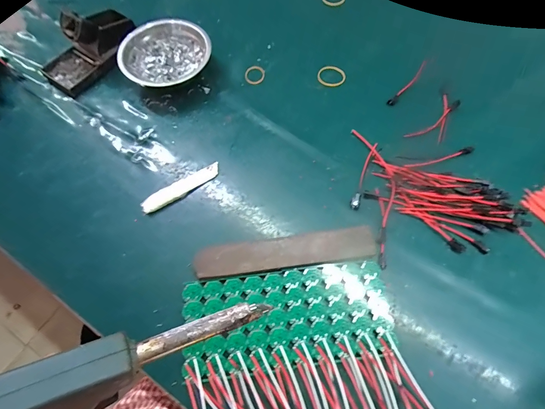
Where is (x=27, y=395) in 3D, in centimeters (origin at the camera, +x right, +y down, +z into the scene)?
(-13.1, 10.2, 16.1)

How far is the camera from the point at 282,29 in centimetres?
50.1

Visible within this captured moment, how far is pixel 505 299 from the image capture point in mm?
330

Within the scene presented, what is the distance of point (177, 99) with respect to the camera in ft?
1.448

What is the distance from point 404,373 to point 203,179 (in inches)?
12.22

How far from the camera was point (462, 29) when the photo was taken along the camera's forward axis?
0.494 m

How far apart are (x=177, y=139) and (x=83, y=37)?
191 millimetres

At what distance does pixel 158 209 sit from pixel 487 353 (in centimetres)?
39.7

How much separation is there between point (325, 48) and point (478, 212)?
12.64 inches

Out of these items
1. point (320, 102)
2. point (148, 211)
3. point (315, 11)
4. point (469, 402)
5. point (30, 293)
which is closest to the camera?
point (469, 402)

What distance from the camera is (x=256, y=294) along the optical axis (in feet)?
1.077

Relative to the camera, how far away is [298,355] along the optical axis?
0.997 feet

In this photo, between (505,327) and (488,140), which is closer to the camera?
(505,327)

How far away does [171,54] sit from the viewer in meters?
0.461

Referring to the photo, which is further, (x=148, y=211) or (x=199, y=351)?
(x=148, y=211)

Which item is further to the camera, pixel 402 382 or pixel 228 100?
pixel 228 100

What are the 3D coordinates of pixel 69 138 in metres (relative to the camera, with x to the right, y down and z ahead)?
(-0.294, -0.095, 0.436)

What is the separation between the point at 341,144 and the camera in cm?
41.1

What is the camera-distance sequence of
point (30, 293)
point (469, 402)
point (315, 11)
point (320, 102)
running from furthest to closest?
point (30, 293), point (315, 11), point (320, 102), point (469, 402)

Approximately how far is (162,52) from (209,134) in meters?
0.160

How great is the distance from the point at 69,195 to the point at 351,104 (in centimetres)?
41.3

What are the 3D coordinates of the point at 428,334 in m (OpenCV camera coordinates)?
(0.165, 0.137, 0.318)

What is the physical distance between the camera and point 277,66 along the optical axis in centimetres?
46.0
